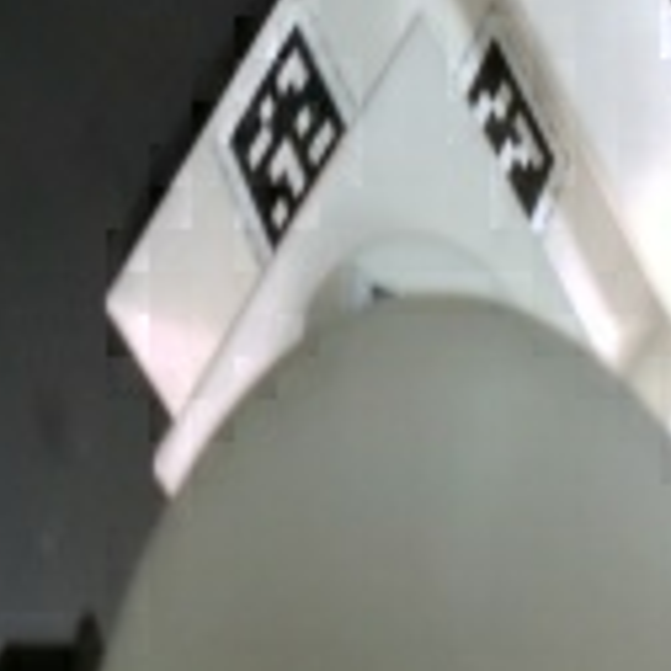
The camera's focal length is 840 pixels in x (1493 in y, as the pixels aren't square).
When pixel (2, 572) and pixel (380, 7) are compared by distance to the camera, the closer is pixel (380, 7).
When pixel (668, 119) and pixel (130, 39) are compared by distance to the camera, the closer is pixel (668, 119).
